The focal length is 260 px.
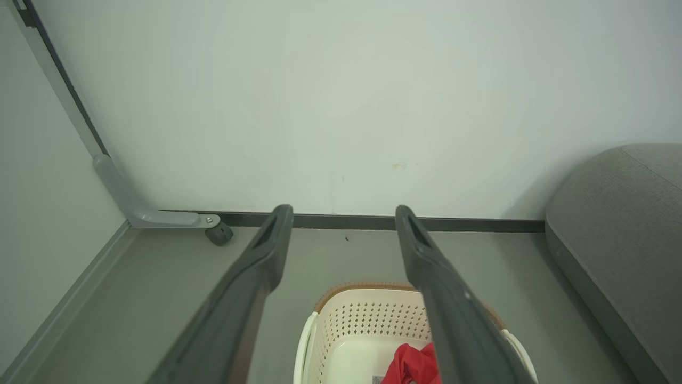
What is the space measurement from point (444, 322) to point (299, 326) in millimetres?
499

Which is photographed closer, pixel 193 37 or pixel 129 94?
pixel 193 37

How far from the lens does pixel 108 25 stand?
1.304 feet

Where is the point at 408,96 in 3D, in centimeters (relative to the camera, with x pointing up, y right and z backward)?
(20.4, 12.6, -48.5)

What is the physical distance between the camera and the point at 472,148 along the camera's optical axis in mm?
557

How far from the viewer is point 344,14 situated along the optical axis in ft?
1.320

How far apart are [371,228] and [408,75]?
0.381 m

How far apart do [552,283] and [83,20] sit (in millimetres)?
1083

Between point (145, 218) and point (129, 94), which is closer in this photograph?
point (129, 94)

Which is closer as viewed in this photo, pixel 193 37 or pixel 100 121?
pixel 193 37

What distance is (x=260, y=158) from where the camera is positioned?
1.844ft

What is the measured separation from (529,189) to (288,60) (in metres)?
0.632

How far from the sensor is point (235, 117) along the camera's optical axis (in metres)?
0.505

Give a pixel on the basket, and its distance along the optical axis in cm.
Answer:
[367, 325], 47.5 cm

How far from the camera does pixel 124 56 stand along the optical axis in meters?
0.428

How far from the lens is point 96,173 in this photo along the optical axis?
0.501 metres

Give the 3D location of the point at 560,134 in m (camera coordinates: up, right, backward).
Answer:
(0.151, 0.470, -0.538)

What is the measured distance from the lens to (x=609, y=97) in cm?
48.5
